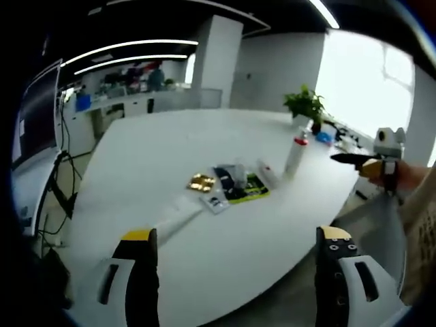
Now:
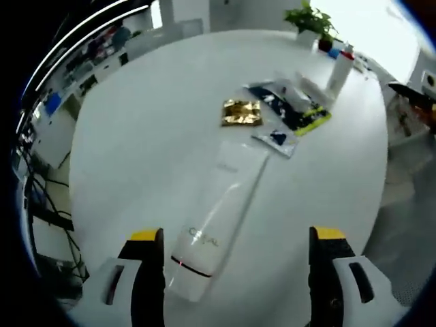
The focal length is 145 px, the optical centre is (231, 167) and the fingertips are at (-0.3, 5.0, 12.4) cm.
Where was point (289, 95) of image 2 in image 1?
[235, 176]
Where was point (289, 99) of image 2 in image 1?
[235, 180]
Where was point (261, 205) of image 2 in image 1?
[179, 239]
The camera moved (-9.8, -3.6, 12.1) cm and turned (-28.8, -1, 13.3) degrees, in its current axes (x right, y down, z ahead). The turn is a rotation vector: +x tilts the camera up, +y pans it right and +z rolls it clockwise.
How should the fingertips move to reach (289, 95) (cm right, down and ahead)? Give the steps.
Match in image 1: (235, 176)
Lens distortion: too large to triangulate
Depth by eye ~ 21.0 cm
Right of the camera ~ 9.7 cm
Down from the camera ~ -12.2 cm
Offset = (right, down, depth) - fingertips = (9.7, -12.2, 21.0) - (-0.3, 5.0, 12.4) = (10.0, -17.2, 8.6) cm
Would closing now pinch that exact spot? no
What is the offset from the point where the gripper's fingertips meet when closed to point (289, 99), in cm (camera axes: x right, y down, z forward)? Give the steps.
Match in image 1: (235, 180)
Lens distortion: too large to triangulate
Depth by eye ~ 21.1 cm
Right of the camera ~ 9.8 cm
Down from the camera ~ -11.5 cm
Offset = (right, down, depth) - fingertips = (9.8, -11.5, 21.1) - (-0.3, 5.0, 12.4) = (10.1, -16.5, 8.7) cm
Would closing now pinch that exact spot? no
